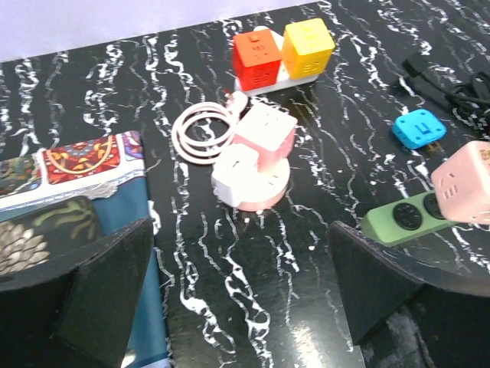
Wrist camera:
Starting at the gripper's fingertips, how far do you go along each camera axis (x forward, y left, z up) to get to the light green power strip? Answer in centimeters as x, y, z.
(21.2, -19.4, -2.2)

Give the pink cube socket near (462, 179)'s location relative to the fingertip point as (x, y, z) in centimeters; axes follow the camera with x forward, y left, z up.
(11.5, -19.5, 2.6)

